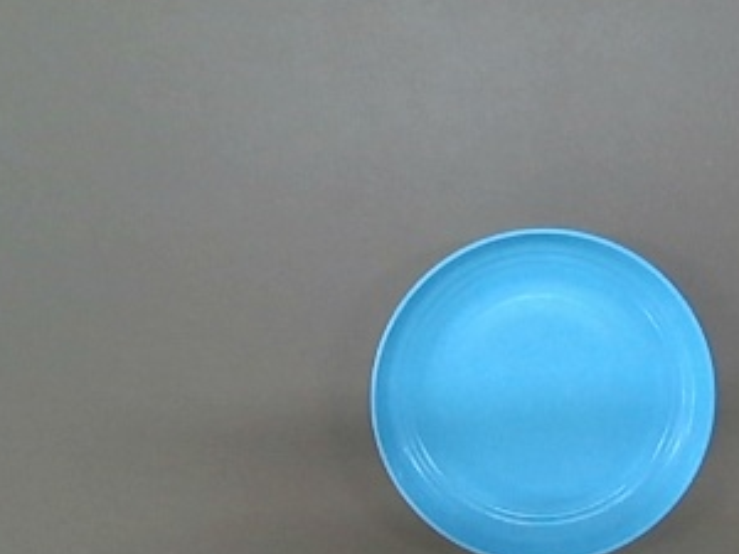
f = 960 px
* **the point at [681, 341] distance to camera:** 53.1 centimeters
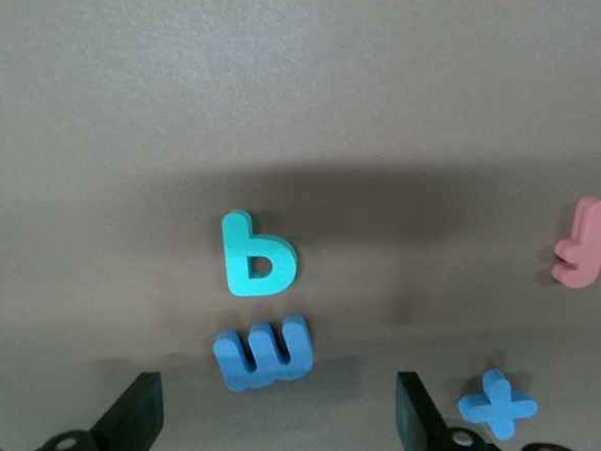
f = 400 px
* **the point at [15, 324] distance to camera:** 15.9 centimeters
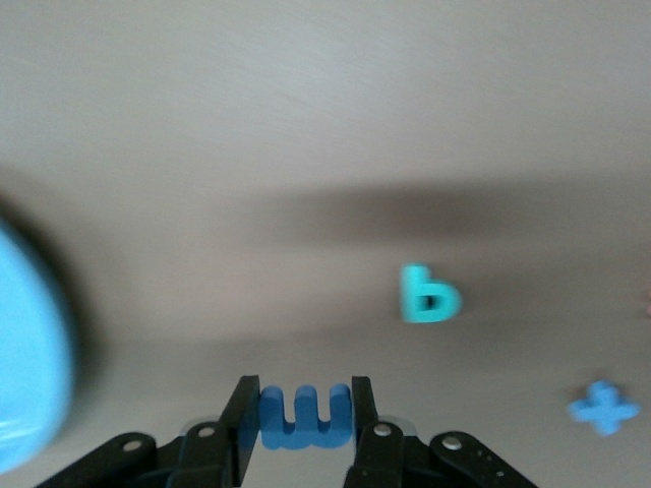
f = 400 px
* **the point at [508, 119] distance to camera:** 18.1 centimeters
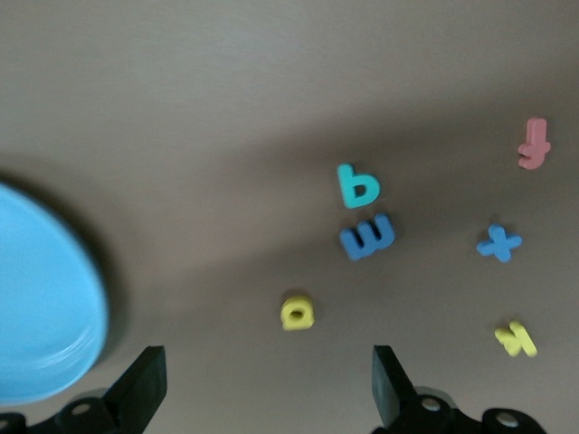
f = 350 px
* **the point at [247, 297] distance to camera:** 28.0 centimeters
